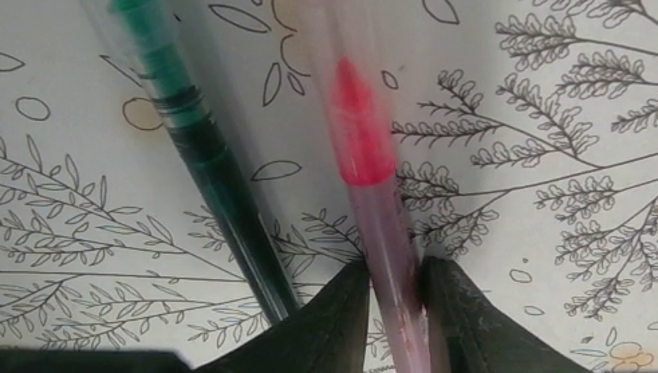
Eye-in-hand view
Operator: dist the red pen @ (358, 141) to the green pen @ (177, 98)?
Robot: The distance is about 3.6 centimeters.
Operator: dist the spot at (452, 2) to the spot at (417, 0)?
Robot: The distance is about 0.6 centimeters.
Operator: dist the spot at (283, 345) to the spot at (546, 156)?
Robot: The distance is about 7.2 centimeters.
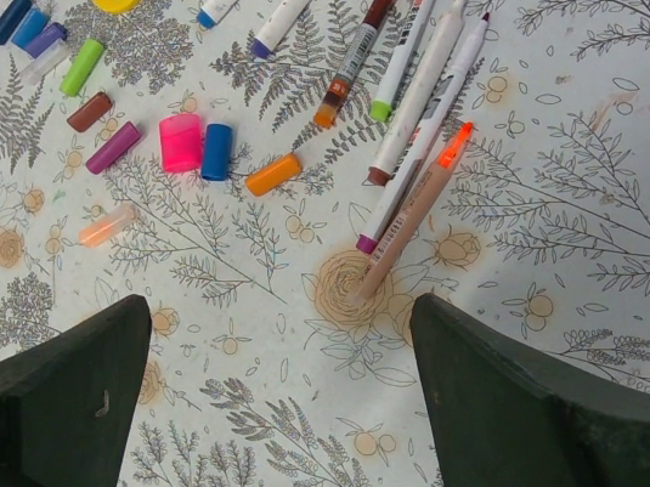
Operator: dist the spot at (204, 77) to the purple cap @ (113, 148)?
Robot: The distance is about 7.3 centimeters.
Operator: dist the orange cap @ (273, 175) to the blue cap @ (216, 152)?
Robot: The distance is about 3.8 centimeters.
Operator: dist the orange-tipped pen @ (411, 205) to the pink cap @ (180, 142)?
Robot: The distance is about 14.0 centimeters.
